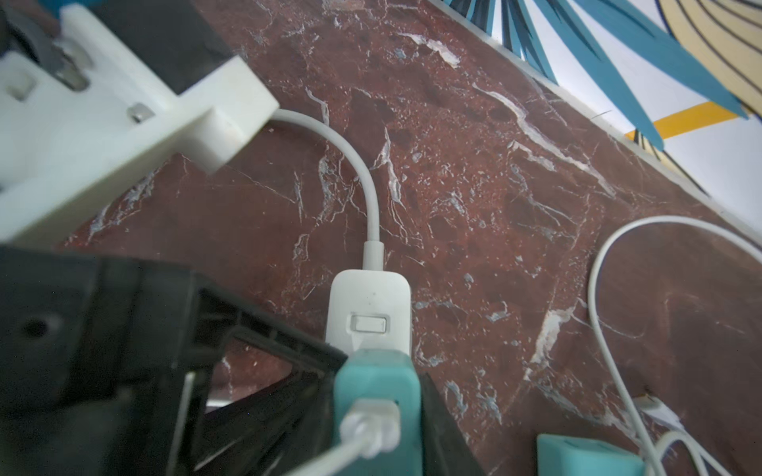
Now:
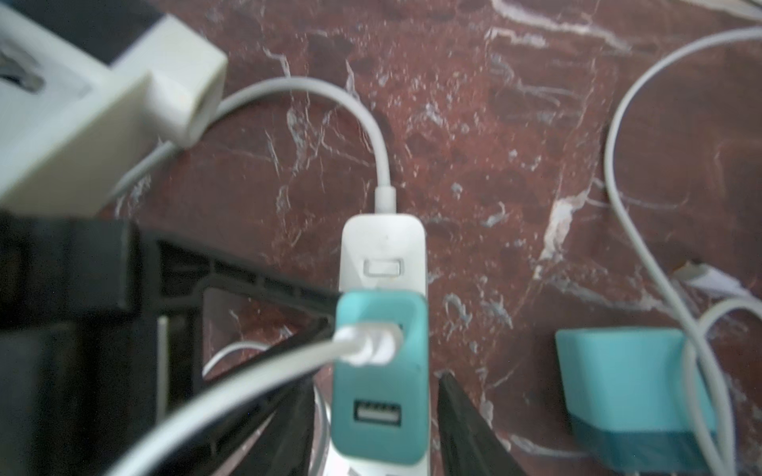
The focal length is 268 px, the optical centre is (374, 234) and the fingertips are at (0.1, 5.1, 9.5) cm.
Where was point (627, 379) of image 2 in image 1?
out of view
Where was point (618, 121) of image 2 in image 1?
[604, 254]
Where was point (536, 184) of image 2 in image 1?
[534, 291]
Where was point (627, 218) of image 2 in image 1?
[603, 340]
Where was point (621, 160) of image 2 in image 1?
[601, 287]
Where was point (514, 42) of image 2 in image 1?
[531, 159]
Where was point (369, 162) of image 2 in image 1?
[393, 232]
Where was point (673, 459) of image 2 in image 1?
out of view
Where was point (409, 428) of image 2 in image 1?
out of view
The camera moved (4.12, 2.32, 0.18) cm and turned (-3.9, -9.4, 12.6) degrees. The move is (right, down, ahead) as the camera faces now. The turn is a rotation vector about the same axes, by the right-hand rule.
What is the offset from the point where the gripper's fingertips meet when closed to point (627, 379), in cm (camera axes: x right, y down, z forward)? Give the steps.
Match in image 1: out of view, so can't triangulate
Depth ≈ 10.2 cm
Right of the camera ≈ 9.7 cm
Down from the camera ≈ 5.2 cm
From the fingertips = (right, down, depth) − fingertips = (9.7, 5.2, 10.2) − (0.1, 5.1, 9.5) = (9.6, 0.1, 0.7) cm
Between the fingers? no
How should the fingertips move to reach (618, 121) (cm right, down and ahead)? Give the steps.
Match in image 1: (604, 254)
Lens distortion: small
With the camera's turn undone = (604, 254) rotated by (3.9, 9.4, -12.6) degrees = (691, 172)
Disparity in x = 691 − 618 = 73 px
Pixels from centre = 691 − 374 = 317 px
Depth = (focal length × move right − pixels from centre × move ahead) ÷ disparity = (268 × 4.12 − 317 × 0.18) ÷ 73 = (1104.16 − 57.06) ÷ 73 = 1047.1 ÷ 73 = 14.3 cm
Right of the camera ≈ 13.1 cm
Down from the camera ≈ -5.6 cm
From the fingertips = (right, down, depth) − fingertips = (13.1, -5.6, 14.3) − (0.1, 5.1, 9.5) = (13.0, -10.7, 4.8) cm
Between the fingers? no
